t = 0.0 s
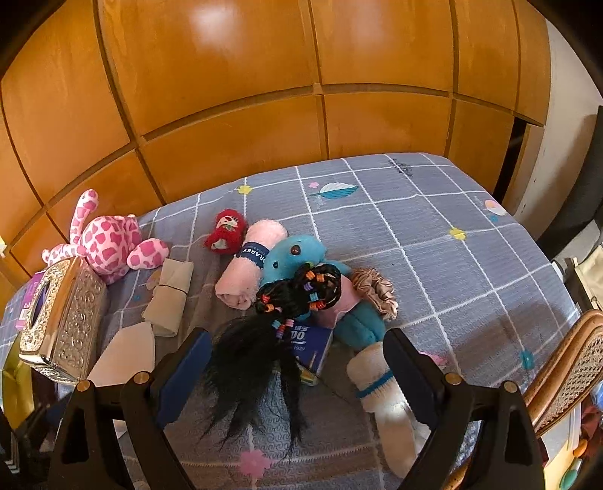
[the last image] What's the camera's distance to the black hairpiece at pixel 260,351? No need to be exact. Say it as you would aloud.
eighteen centimetres
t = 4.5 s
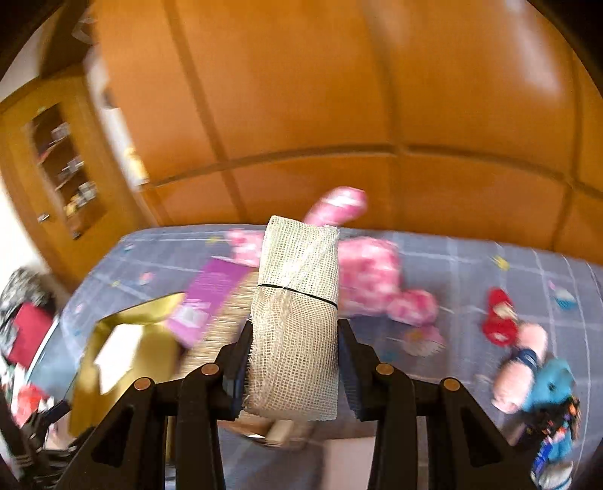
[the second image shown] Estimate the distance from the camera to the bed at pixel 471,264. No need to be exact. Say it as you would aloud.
thirty centimetres
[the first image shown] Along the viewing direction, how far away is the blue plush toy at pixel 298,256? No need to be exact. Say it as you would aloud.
twenty-one centimetres
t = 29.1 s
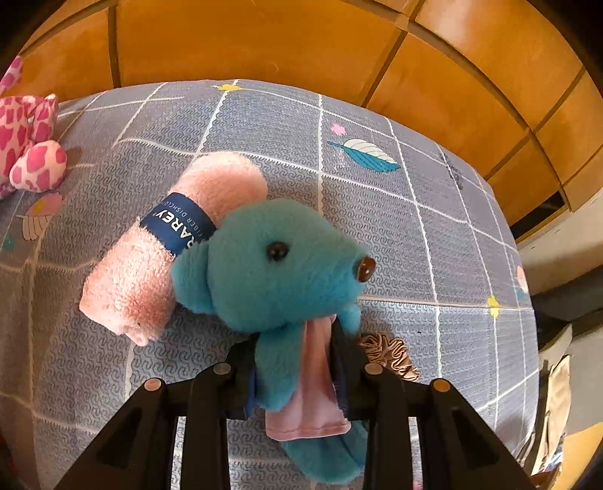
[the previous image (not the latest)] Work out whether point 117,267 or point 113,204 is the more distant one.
point 113,204
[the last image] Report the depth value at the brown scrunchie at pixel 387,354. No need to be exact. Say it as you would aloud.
twelve centimetres
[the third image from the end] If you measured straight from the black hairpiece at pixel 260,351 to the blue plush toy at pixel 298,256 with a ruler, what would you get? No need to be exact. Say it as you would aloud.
nine centimetres
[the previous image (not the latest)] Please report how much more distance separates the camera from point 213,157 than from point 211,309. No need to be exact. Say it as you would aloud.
twenty-four centimetres
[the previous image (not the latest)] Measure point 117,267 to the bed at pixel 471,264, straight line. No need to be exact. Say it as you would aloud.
ninety-four centimetres
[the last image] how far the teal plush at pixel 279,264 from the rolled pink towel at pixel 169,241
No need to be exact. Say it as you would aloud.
five centimetres
